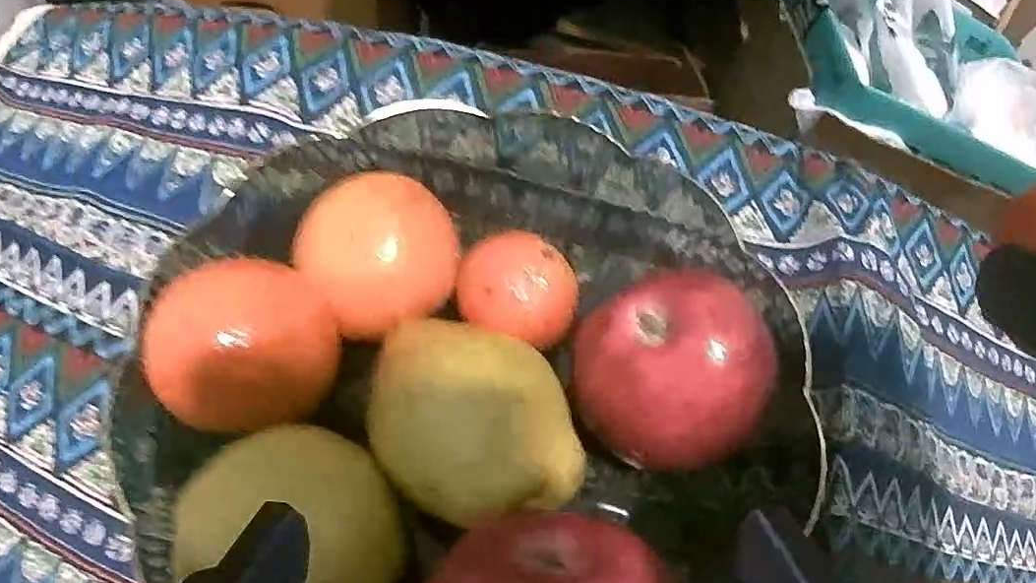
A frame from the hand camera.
**I want to know how far the big dark red apple at (674, 359) is from the camera. I need it in m. Answer in a sentence.**
Relative to the camera, the big dark red apple at (674, 359) sits at a depth of 0.177 meters.

**Find the true width of the big dark red apple at (674, 359). I need it in m. Answer in a sentence.**
The physical width of the big dark red apple at (674, 359) comes out to 0.067 meters.

**So which is further, the dark bowl or the yellow-green fruit at (466, 418)? Answer in a sentence.**
Between the dark bowl and the yellow-green fruit at (466, 418), the greater distance from the camera belongs to the dark bowl.

